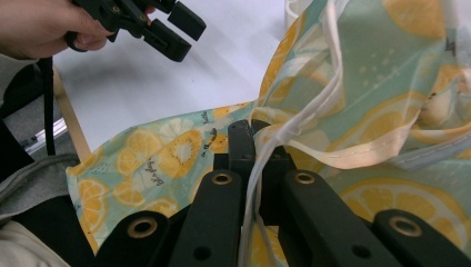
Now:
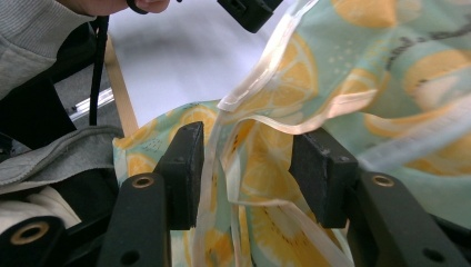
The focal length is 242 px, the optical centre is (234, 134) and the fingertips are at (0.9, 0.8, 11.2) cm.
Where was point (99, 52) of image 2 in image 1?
[47, 87]
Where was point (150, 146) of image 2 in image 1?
[99, 169]
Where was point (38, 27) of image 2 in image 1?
out of view
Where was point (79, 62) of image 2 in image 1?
[28, 99]
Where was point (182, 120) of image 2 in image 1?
[127, 143]
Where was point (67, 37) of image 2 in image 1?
[11, 80]
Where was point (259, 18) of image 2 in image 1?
[181, 50]
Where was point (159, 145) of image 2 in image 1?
[107, 167]
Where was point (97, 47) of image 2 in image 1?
[44, 83]
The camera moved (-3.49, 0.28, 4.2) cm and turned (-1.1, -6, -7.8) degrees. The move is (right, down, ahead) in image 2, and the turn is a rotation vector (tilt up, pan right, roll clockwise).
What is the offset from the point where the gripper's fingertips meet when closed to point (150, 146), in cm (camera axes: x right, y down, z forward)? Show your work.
Match in image 1: (99, 169)
Lens distortion: small, but the point shifts too little to triangulate reliably
Depth by eye ≈ 18.6 cm
Right of the camera = (x − centre x) × depth / focal length = (150 − 234) × 18.6 / 242 = -6.5 cm
Down from the camera = (y − centre y) × depth / focal length = (146 − 134) × 18.6 / 242 = 0.9 cm
From the fingertips = (right, down, depth) − fingertips = (-6.5, 0.9, 18.6) − (0.9, 0.8, 11.2) = (-7.4, 0.1, 7.4) cm
Between the fingers? no
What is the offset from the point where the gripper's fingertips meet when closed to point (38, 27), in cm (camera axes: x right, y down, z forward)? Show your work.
Match in image 1: out of view, so can't triangulate
Depth by eye ≈ 21.5 cm
Right of the camera ≈ -17.6 cm
Down from the camera ≈ -9.6 cm
From the fingertips = (right, down, depth) − fingertips = (-17.6, -9.6, 21.5) − (0.9, 0.8, 11.2) = (-18.5, -10.4, 10.3) cm
Between the fingers? no
